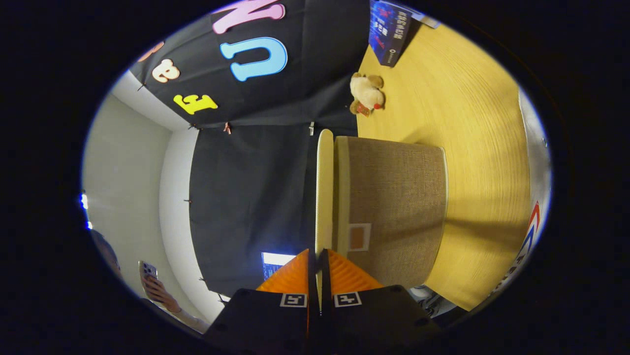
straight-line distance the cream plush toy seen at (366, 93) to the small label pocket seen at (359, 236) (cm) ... 44.0
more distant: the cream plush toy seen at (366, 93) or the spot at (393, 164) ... cream plush toy seen at (366, 93)
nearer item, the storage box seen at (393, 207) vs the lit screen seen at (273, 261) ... storage box
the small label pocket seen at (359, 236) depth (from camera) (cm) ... 16.2
